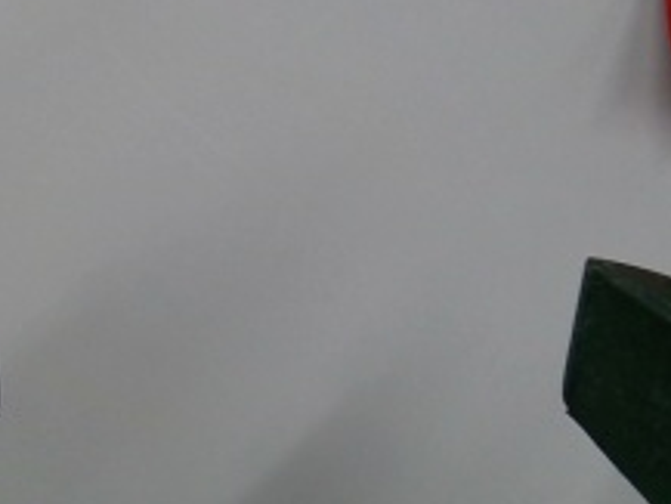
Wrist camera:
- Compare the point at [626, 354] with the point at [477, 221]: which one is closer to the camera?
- the point at [626, 354]
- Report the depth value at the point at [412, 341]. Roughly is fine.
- about 7 in
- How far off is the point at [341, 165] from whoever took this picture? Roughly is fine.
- about 8 in
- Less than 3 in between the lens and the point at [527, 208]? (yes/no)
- no
